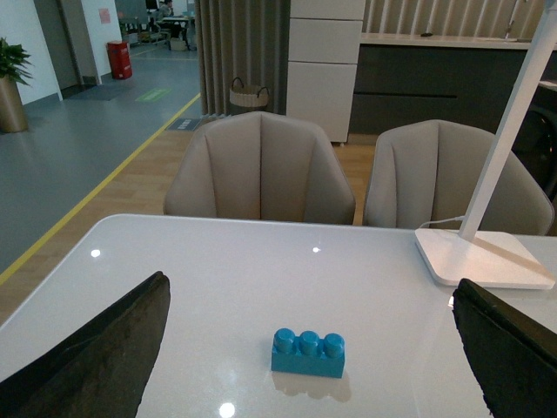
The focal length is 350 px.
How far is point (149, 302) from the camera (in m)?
0.085
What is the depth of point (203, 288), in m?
0.620
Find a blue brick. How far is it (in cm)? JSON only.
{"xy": [305, 354], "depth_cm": 44.6}
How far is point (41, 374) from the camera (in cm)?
6.2
